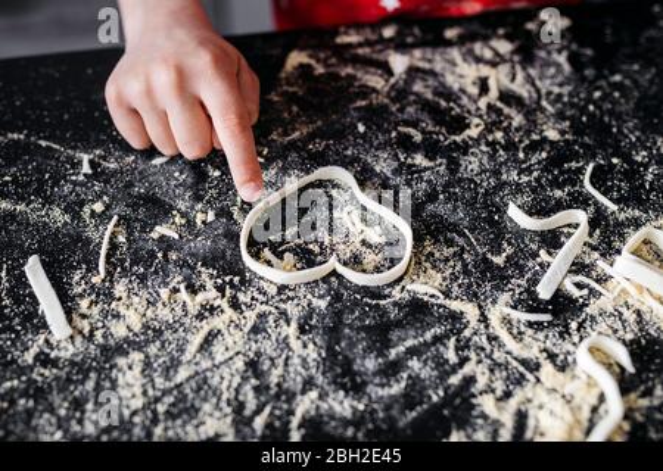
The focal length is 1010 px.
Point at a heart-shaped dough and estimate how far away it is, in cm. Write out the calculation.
Pixel: (333, 259)
Edges: (242, 233), (411, 239)
Span in pixels = √((411 − 242)² + (239 − 233)²) = 169 px
Actual span ≈ 7.5 cm
Distance from the camera = focal length × actual span / span in pixels = 1010 × 7.5 / 169 = 44.8 cm
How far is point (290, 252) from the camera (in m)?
0.463
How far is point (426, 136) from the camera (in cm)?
52.0
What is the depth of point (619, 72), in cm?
56.1
